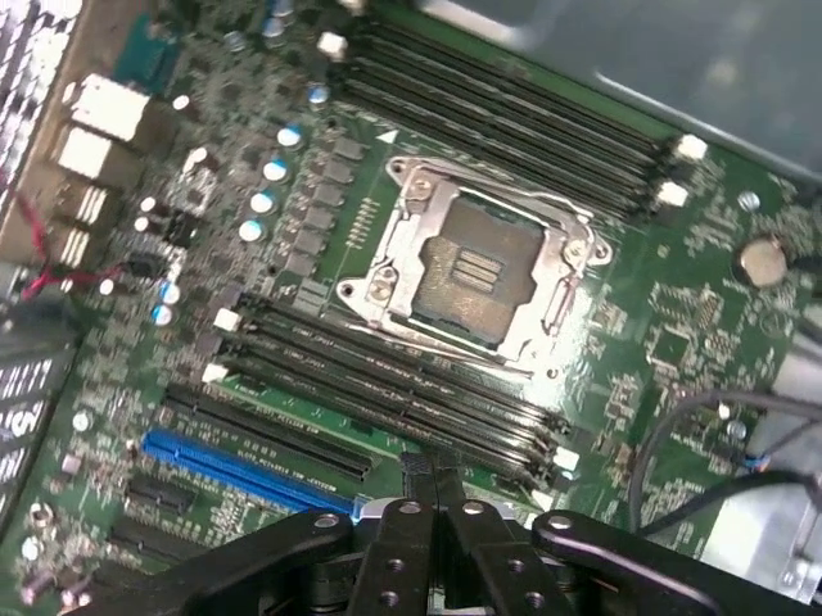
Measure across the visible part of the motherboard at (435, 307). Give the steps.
Actual size ≈ 31.8 cm
Edges: (72, 307), (804, 307)
Size in pixels = 804 − 72 = 732 px
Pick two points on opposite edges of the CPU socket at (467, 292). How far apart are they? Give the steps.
Actual size ≈ 7.6 cm
Edges: (448, 356), (501, 183)
Size in pixels = √((501 − 448)² + (356 − 183)²) = 181 px
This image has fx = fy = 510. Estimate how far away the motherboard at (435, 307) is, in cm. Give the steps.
Distance = focal length × actual size / size in pixels = 510 × 31.8 / 732 = 22.2 cm
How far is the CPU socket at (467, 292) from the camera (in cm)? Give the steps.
Distance = focal length × actual size / size in pixels = 510 × 7.6 / 181 = 21.4 cm
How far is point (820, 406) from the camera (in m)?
0.177
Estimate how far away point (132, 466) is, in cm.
21.3
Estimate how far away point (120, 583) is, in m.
0.206
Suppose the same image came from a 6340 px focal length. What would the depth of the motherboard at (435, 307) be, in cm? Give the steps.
Distance = focal length × actual size / size in pixels = 6340 × 31.8 / 732 = 275.4 cm
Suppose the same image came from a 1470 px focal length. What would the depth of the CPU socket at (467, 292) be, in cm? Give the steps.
Distance = focal length × actual size / size in pixels = 1470 × 7.6 / 181 = 61.7 cm
